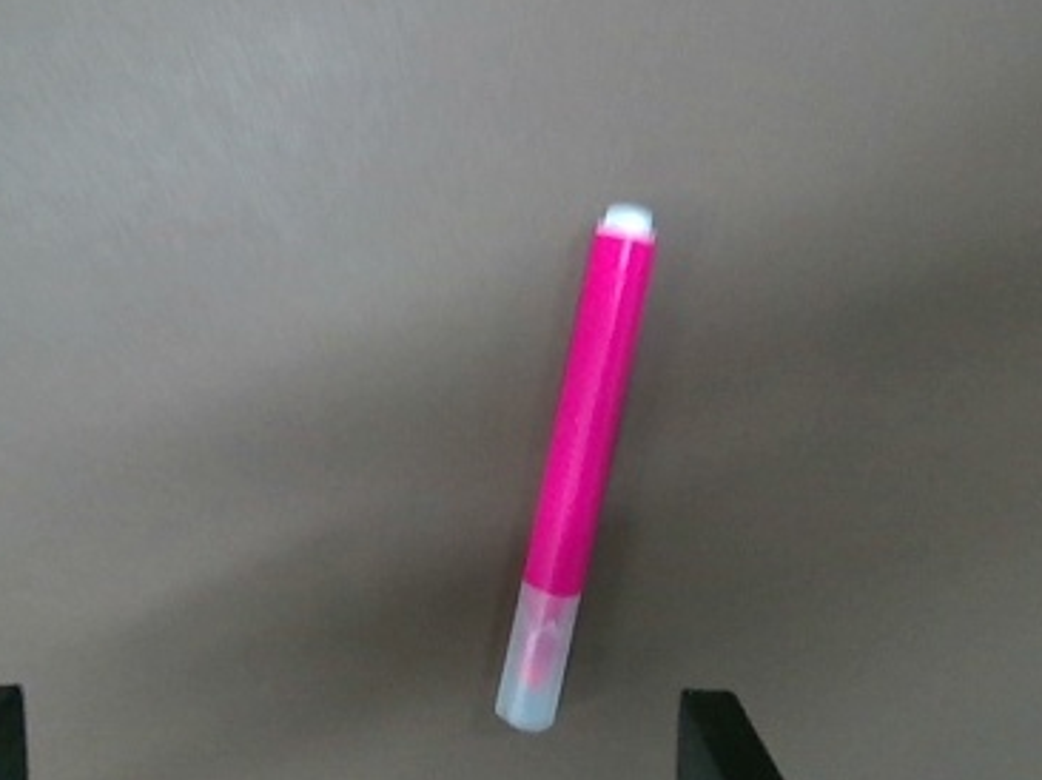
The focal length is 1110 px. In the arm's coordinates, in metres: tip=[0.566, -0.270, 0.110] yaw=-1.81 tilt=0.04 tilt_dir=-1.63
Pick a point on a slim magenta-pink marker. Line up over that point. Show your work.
Slim magenta-pink marker: pixel (616, 286)
Spot straight below the gripper: (365, 505)
Gap right in the image ≈ 0.063 m
Gap up in the image ≈ 0.055 m
Image right, in the arm's axes = (cos(yaw), sin(yaw)) = (cos(-1.81), sin(-1.81)) = (-0.237, -0.972)
Image up, in the arm's axes = (-sin(yaw), cos(yaw)) = (0.972, -0.237)
Move = gap right · image right + gap up · image up = 0.063 · (-0.237, -0.972) + 0.055 · (0.972, -0.237) = (0.039, -0.074) m
New position = tip + move = (0.566, -0.270) + (0.039, -0.074) = (0.605, -0.344) m
Distance to move = √(0.039² + (-0.074)²) = 0.084 m
Already lined up (within 0.02 m)? 0.084 ≥ 0.02, so no
